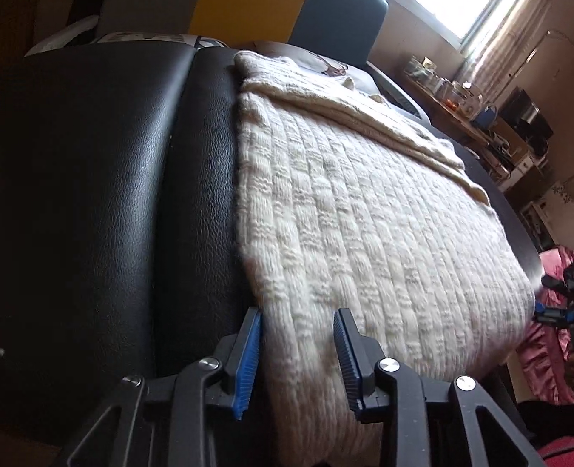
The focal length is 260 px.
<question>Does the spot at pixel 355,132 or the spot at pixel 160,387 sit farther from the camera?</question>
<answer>The spot at pixel 355,132</answer>
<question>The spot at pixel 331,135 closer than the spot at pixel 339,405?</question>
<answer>Nope</answer>
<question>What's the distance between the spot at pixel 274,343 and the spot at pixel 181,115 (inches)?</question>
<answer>Approx. 9.3 inches</answer>
